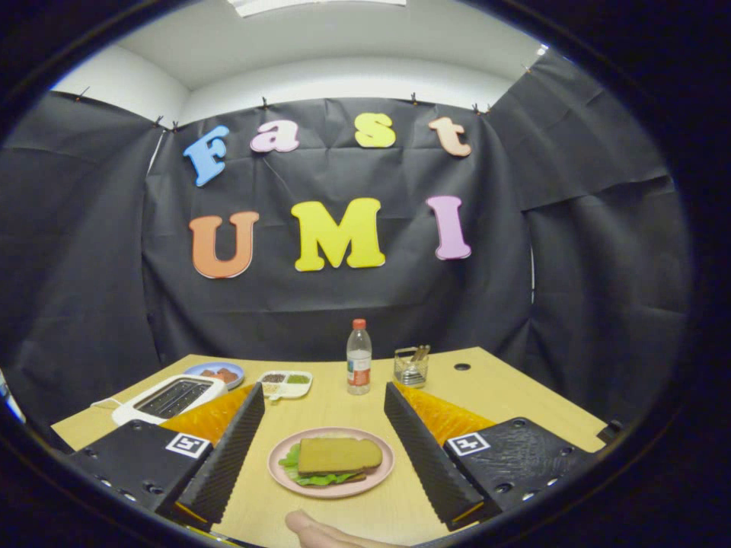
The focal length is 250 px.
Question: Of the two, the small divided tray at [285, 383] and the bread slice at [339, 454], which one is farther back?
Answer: The small divided tray.

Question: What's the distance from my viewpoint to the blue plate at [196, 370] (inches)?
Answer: 23.2 inches.

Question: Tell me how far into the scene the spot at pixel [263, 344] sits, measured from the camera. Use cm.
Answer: 88.9 centimetres.

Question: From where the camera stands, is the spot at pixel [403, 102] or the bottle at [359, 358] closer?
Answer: The bottle at [359, 358].

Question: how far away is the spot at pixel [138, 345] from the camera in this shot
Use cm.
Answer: 65.8 centimetres.

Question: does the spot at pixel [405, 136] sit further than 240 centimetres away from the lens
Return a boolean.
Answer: False

